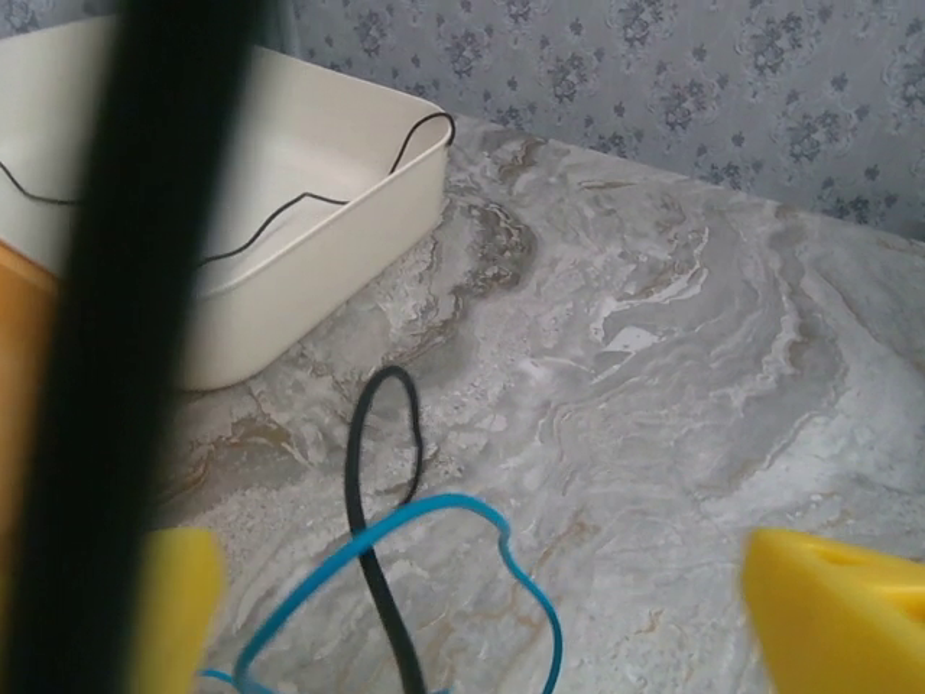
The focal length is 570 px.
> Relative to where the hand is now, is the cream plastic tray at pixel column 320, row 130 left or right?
Should be left.
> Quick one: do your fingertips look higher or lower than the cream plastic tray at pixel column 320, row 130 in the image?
The fingertips are lower in the image.
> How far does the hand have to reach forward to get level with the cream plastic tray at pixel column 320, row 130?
42.0 centimetres.
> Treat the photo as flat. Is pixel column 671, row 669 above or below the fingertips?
Pixel column 671, row 669 appears below the fingertips in the photo.
